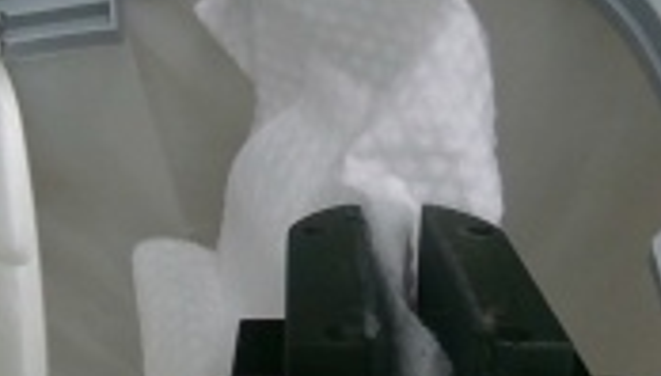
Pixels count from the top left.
Prompt: What's the camera depth reading for the point at (332, 112)? Tell me briefly.
Response: Close to 15.2 cm.

Prompt: What's the depth of the point at (651, 28) in this frame? Tell me briefly.
Response: Roughly 14.4 cm from the viewpoint.

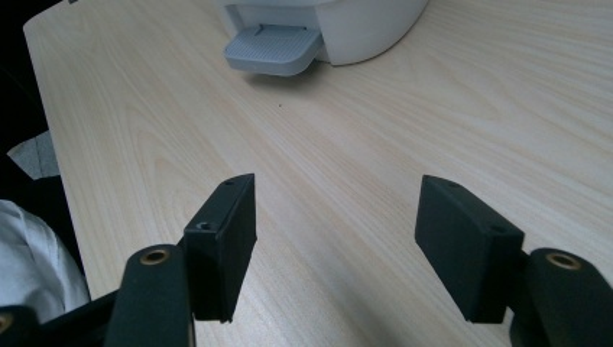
Prompt: What's the camera depth reading for the point at (424, 35)? Tell me briefly.
Response: Close to 22.4 cm.

Prompt: What's the depth of the point at (553, 120) in this frame? Tell me briefly.
Response: Roughly 16.4 cm from the viewpoint.

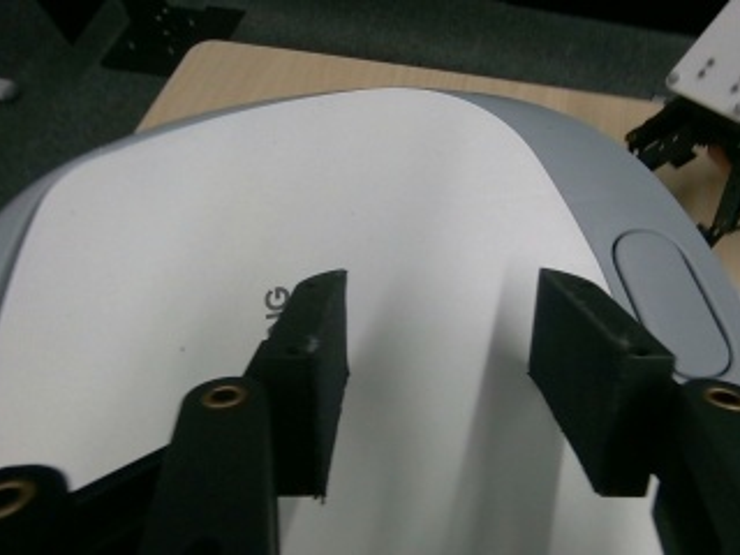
Prompt: What's the camera depth reading for the point at (364, 112)? Tell me briefly.
Response: Close to 15.7 cm.

Prompt: What's the depth of the point at (38, 21) in this frame? Tell me briefly.
Response: Roughly 173.5 cm from the viewpoint.

